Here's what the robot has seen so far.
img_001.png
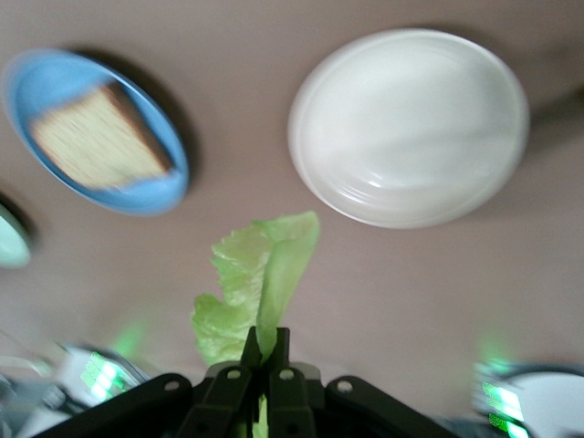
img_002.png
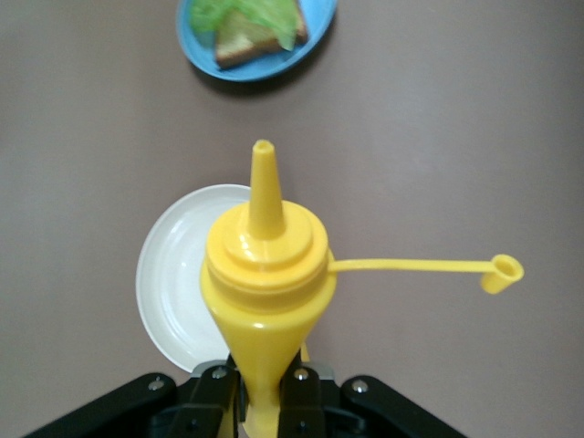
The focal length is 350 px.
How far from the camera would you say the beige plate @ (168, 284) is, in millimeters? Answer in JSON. {"answer_mm": 398}
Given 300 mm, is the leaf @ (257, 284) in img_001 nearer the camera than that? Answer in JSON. {"answer": true}
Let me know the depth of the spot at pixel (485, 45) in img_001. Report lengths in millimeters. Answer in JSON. {"answer_mm": 273}
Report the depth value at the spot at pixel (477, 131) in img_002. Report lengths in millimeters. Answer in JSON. {"answer_mm": 351}
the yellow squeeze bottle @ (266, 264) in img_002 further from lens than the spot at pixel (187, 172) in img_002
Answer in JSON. {"answer": false}
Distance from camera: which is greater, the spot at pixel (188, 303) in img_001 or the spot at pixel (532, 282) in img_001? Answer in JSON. {"answer": "spot at pixel (188, 303) in img_001"}
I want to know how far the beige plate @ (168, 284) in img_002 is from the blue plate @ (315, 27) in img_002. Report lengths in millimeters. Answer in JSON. {"answer_mm": 336}
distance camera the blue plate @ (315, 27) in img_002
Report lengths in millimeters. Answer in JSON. {"answer_mm": 401}
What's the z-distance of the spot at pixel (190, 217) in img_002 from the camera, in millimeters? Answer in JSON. {"answer_mm": 401}
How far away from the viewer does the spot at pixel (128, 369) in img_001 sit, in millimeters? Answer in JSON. {"answer_mm": 975}
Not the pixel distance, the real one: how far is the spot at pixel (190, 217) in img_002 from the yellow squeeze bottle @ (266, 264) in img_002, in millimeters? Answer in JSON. {"answer_mm": 332}
